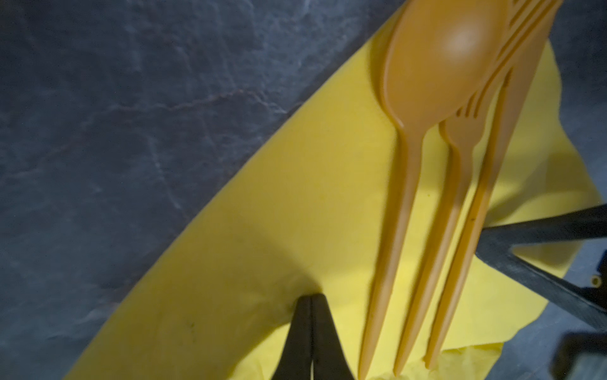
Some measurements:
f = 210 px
Question: Is the paper napkin seen at (279, 214) in excess of 4.7cm from the lens? (yes/no)
Answer: Yes

Question: What distance is the spoon seen at (440, 66) from the camera at? Reply in plain English.
Answer: The estimated depth of the spoon seen at (440, 66) from the camera is 7.3cm.

Question: I'd like the distance from the camera to pixel (165, 245). Reply in plain English.
Answer: Seen from the camera, pixel (165, 245) lies at a depth of 7.2cm.

Question: Depth reading at pixel (387, 60)? Reply in plain English.
Answer: Seen from the camera, pixel (387, 60) lies at a depth of 6.8cm.

Question: Is pixel (421, 151) more distant from the camera than 16cm? (yes/no)
Answer: No

Question: Pixel (400, 102) or pixel (550, 152), which one's closer? Reply in plain English.
Answer: Of pixel (550, 152) and pixel (400, 102), nearest the camera position is pixel (400, 102).

Question: From this vantage point, how far off is pixel (278, 251)? Reply in plain English.
Answer: Seen from the camera, pixel (278, 251) lies at a depth of 8.3cm.

